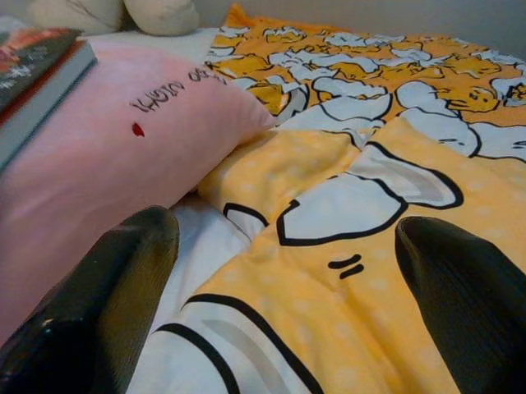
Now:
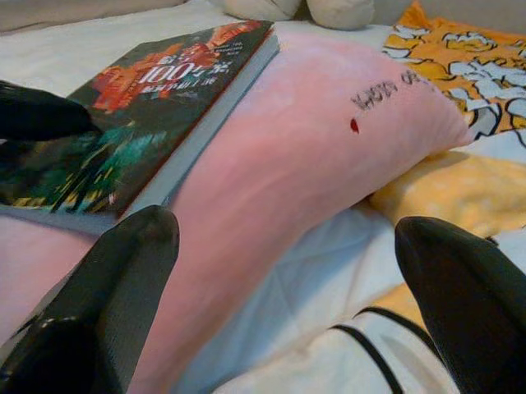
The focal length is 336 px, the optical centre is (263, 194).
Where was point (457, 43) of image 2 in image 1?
[275, 37]
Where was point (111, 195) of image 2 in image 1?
out of view
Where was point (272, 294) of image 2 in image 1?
hidden
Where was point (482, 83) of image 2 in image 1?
[295, 68]
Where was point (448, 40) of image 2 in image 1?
[267, 35]
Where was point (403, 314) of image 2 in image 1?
[223, 293]
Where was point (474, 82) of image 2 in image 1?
[289, 68]
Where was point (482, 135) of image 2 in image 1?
[296, 112]
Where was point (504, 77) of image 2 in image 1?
[311, 61]
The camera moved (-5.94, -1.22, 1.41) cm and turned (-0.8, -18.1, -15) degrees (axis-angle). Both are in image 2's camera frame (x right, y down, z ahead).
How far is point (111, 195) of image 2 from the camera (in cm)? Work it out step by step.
Same point in image 1: out of view, so can't triangulate
Estimated depth ≈ 15.2 cm
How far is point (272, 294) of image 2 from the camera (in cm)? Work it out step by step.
Same point in image 1: hidden, so can't triangulate
Estimated depth ≈ 23.4 cm
